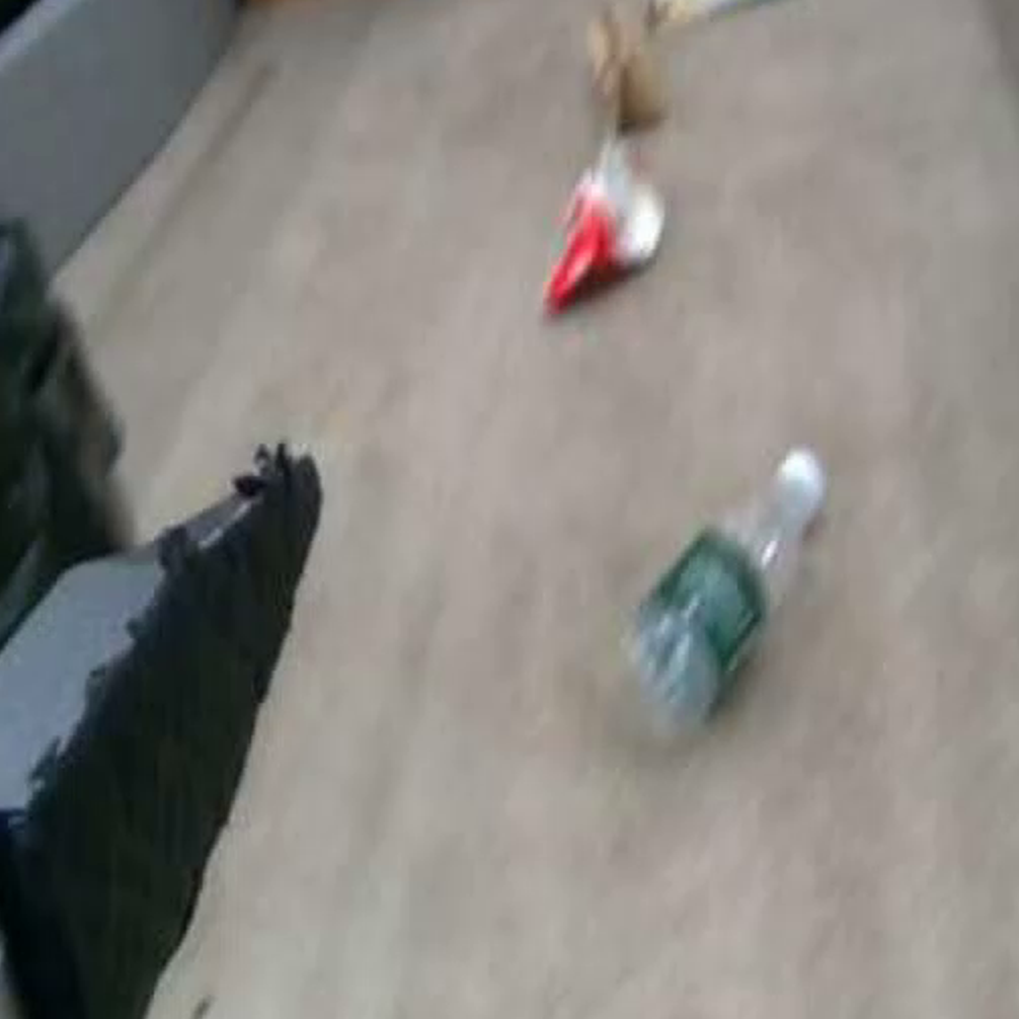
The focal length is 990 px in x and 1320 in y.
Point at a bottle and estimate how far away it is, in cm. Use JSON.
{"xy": [697, 626], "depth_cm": 55.7}
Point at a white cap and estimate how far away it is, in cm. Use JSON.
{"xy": [799, 479], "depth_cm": 64.6}
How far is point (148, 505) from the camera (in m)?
0.852
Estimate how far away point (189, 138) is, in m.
1.348
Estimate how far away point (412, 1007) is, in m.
0.524
